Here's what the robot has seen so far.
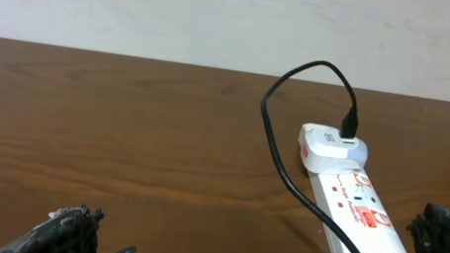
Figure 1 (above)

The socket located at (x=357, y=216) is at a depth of 11.7 in.
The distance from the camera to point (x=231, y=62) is 24.1 in.
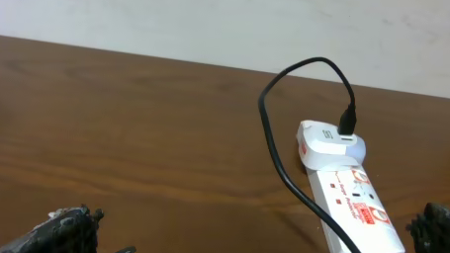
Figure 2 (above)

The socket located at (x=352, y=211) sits 11.8 in from the camera.
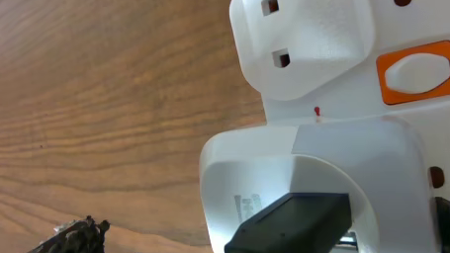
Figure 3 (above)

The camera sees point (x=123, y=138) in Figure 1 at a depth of 15.6 in.
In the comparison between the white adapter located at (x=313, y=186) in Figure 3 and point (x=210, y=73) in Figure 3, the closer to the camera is the white adapter located at (x=313, y=186) in Figure 3.
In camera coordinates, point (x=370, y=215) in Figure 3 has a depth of 2.8 in.
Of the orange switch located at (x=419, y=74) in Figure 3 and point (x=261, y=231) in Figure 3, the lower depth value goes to point (x=261, y=231) in Figure 3.
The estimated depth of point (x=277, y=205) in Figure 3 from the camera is 2.9 in.
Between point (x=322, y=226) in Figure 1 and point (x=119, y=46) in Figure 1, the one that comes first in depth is point (x=322, y=226) in Figure 1.
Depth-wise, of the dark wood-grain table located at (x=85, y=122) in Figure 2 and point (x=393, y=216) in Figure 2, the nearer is point (x=393, y=216) in Figure 2.
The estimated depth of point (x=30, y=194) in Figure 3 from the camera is 12.4 in.
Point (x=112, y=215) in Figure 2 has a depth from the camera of 11.7 in.
